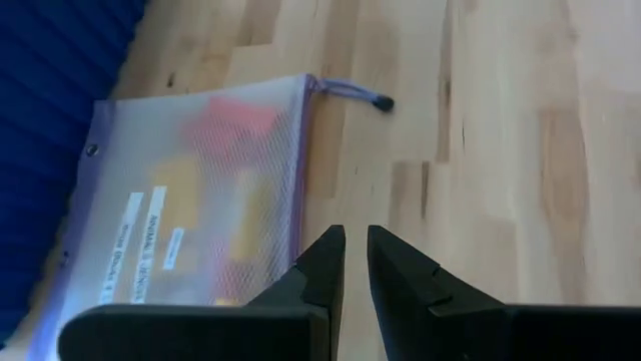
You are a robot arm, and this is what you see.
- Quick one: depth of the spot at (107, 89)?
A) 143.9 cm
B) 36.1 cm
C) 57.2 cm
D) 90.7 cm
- B) 36.1 cm
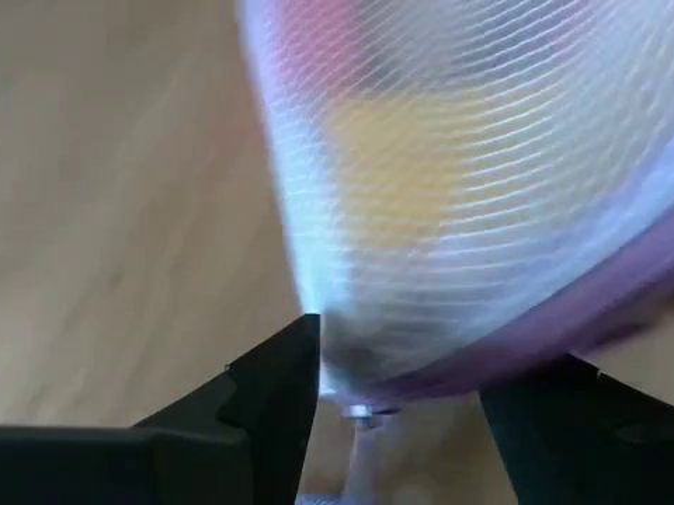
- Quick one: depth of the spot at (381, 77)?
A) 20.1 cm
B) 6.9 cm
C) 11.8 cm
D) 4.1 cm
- C) 11.8 cm
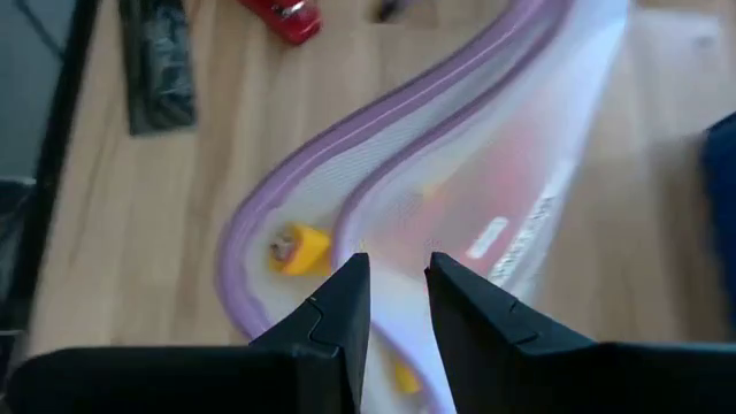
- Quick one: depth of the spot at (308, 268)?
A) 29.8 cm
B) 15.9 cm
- A) 29.8 cm
